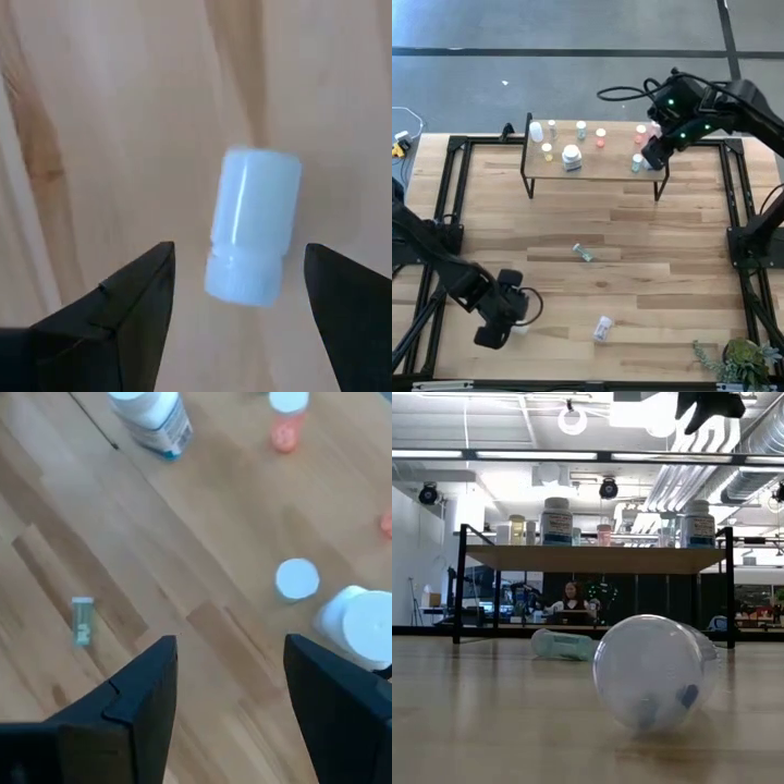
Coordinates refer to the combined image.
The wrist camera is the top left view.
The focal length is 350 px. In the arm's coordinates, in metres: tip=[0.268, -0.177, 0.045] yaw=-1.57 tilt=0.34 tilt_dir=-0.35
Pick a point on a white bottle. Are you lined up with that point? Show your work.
White bottle: pixel (252, 226)
Going straight down, the gripper lands at: (238, 251)
Offset right in the picture ~ 0.004 m
Offset up in the picture ~ 0.009 m
Picture right, in the arm's axes = (cos(yaw), sin(yaw)) = (cos(-1.57), sin(-1.57)) = (0.001, -1.000)
Picture up, in the arm's axes = (-sin(yaw), cos(yaw)) = (1.000, 0.001)
Move = offset right * picture right + offset up * picture up = 0.004 * (0.001, -1.000) + 0.009 * (1.000, 0.001) = (0.009, -0.004) m
Target = tip + move = (0.268, -0.177) + (0.009, -0.004) = (0.277, -0.181) m
Distance to move = sqrt(0.009**2 + (-0.004)**2) = 0.010 m
Lined up (within 0.02 m)? 0.010 < 0.02, so yes
